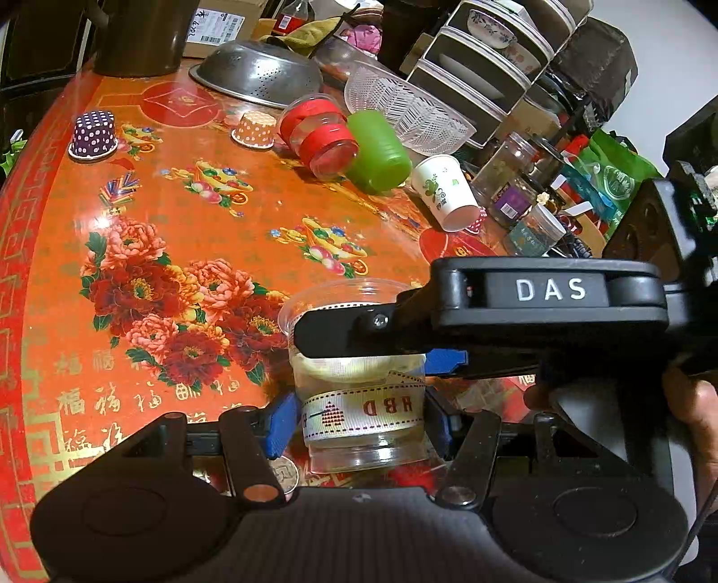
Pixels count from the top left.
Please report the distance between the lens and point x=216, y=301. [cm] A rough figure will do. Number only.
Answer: 18
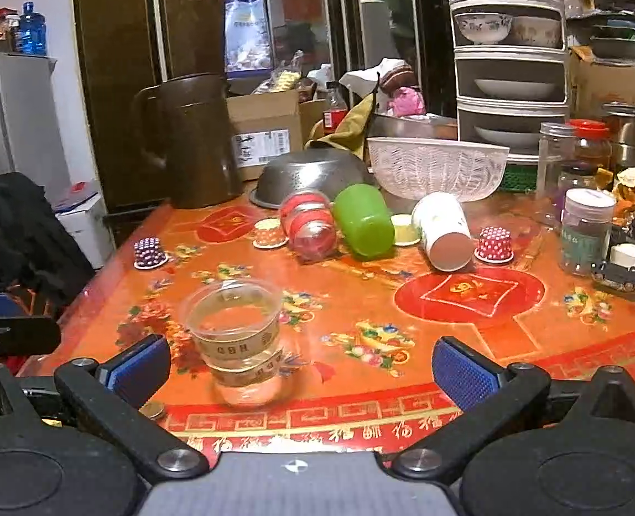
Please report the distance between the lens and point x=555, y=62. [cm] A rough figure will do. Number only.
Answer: 57
